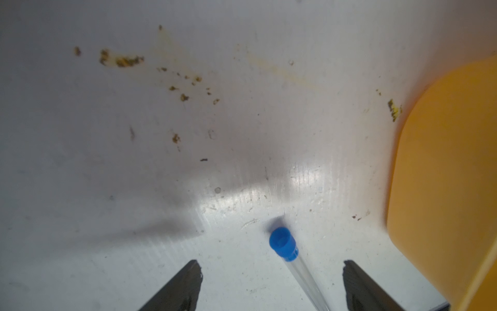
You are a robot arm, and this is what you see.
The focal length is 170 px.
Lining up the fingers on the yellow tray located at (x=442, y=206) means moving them 10.9 cm right and 2.0 cm up.
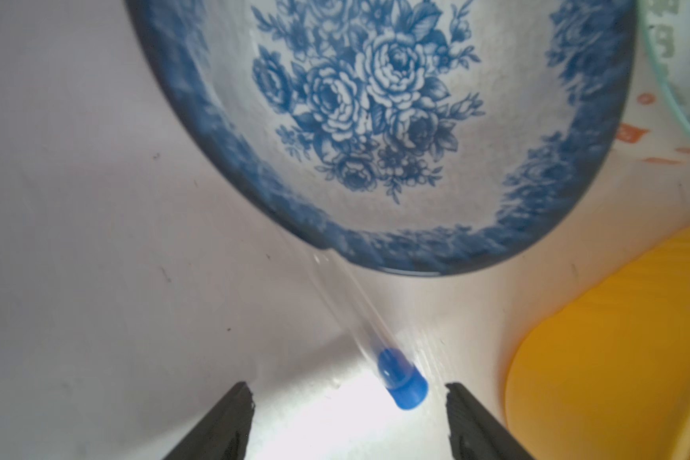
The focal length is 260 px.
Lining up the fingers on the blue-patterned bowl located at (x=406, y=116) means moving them 3.0 cm right and 8.0 cm up.
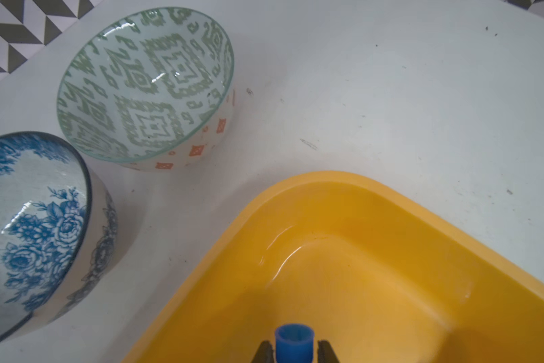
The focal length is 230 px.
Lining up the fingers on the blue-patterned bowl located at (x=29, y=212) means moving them 18.2 cm left and 1.4 cm up.
